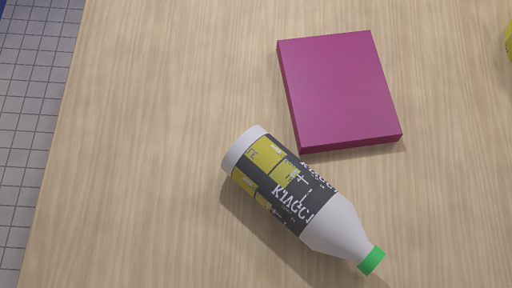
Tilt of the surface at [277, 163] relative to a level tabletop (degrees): 4
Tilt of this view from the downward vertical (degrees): 24
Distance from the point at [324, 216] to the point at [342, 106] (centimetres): 15.5
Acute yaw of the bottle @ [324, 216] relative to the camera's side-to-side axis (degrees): 43
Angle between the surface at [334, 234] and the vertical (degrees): 52
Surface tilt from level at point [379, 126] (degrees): 0
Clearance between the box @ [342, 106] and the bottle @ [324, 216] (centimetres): 1.9
